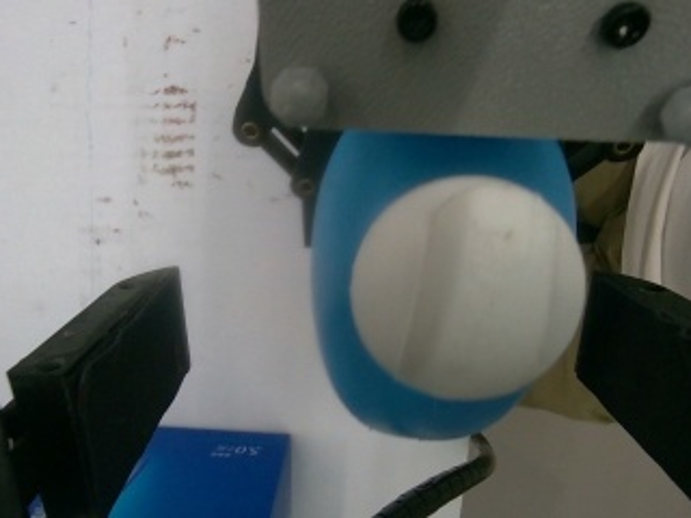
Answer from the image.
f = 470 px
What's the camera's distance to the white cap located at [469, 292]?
0.08 m
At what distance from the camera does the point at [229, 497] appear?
0.29 m
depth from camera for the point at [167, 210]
0.34 m
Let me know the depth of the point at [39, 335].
0.36 m
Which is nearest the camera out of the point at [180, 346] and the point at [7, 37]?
the point at [180, 346]
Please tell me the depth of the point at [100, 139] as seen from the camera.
0.34 m
